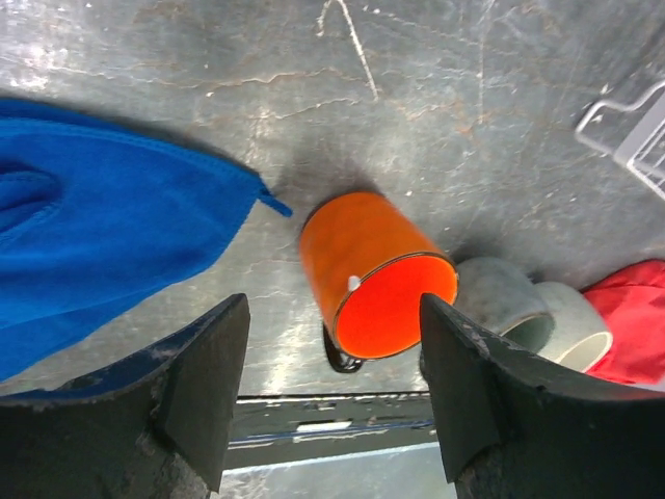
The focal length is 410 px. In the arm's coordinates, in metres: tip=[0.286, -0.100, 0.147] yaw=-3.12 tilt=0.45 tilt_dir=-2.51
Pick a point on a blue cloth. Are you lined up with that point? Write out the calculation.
Blue cloth: pixel (114, 213)
Spot straight below the gripper: (252, 160)
Offset right in the image ≈ -0.084 m
Offset up in the image ≈ -0.017 m
Image right, in the arm's axes = (cos(yaw), sin(yaw)) = (cos(-3.12), sin(-3.12)) = (-1.000, -0.022)
Image up, in the arm's axes = (-sin(yaw), cos(yaw)) = (0.022, -1.000)
Move = offset right × image right + offset up × image up = -0.084 × (-1.000, -0.022) + (-0.017) × (0.022, -1.000) = (0.084, 0.019) m
New position = tip + move = (0.286, -0.100) + (0.084, 0.019) = (0.370, -0.081) m
Distance to move = √(0.084² + 0.019²) = 0.086 m
Lined up (within 0.02 m)? 0.086 ≥ 0.02, so no
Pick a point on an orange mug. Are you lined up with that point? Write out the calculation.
Orange mug: pixel (370, 265)
Spot straight below the gripper: (252, 160)
Offset right in the image ≈ 0.043 m
Offset up in the image ≈ -0.037 m
Image right, in the arm's axes = (cos(yaw), sin(yaw)) = (cos(-3.12), sin(-3.12)) = (-1.000, -0.022)
Image up, in the arm's axes = (-sin(yaw), cos(yaw)) = (0.022, -1.000)
Move = offset right × image right + offset up × image up = 0.043 × (-1.000, -0.022) + (-0.037) × (0.022, -1.000) = (-0.044, 0.036) m
New position = tip + move = (0.286, -0.100) + (-0.044, 0.036) = (0.242, -0.064) m
Distance to move = √((-0.044)² + 0.036²) = 0.057 m
Lined up (within 0.02 m)? 0.057 ≥ 0.02, so no
